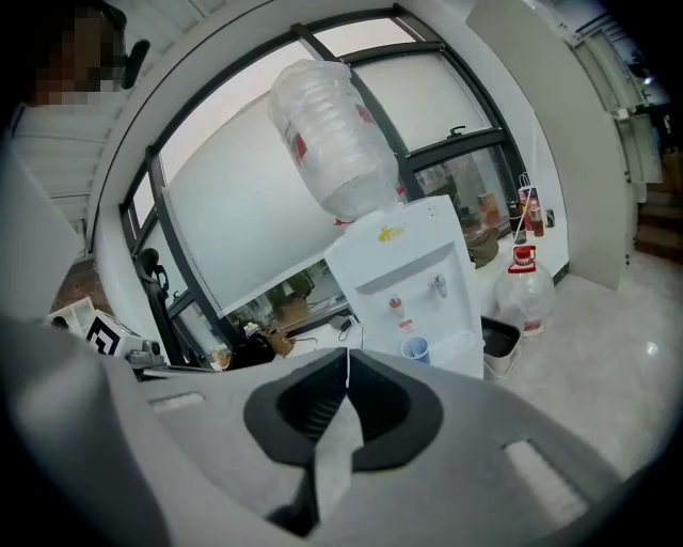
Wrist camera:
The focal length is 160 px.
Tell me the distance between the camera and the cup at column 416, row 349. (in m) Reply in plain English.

I'd estimate 0.385 m.

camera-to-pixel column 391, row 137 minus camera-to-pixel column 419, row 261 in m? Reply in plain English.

Roughly 0.382 m farther from the camera.

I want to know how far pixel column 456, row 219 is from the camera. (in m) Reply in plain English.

Estimated at 0.302 m.

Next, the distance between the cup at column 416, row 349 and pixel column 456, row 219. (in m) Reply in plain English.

It comes to 0.335 m.

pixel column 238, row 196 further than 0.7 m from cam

Yes.

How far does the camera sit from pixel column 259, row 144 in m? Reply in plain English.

Looks like 0.819 m.

